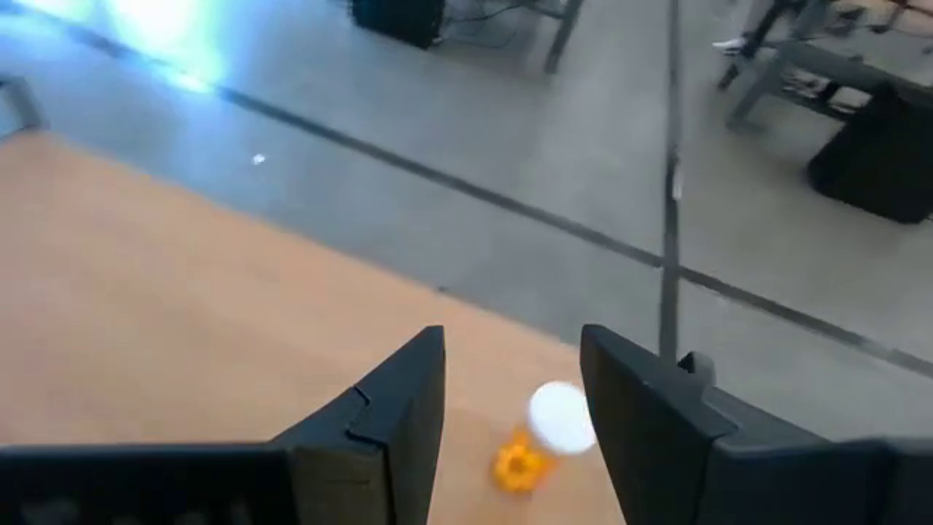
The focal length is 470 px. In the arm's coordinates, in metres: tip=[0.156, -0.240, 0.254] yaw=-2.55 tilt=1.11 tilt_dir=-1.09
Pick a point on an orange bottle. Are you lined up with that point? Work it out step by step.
Orange bottle: pixel (534, 438)
Going straight down, the gripper lands at: (436, 503)
Offset right in the picture ≈ 0.025 m
Offset up in the picture ≈ 0.007 m
Picture right, in the arm's axes = (cos(yaw), sin(yaw)) = (cos(-2.55), sin(-2.55)) = (-0.830, -0.558)
Picture up, in the arm's axes = (-sin(yaw), cos(yaw)) = (0.558, -0.830)
Move = offset right × picture right + offset up × picture up = 0.025 × (-0.830, -0.558) + 0.007 × (0.558, -0.830) = (-0.017, -0.020) m
Goal = tip + move = (0.156, -0.240) + (-0.017, -0.020) = (0.139, -0.260) m
Length of the move = √((-0.017)² + (-0.020)²) = 0.026 m
Lined up (within 0.02 m)? 0.026 ≥ 0.02, so no
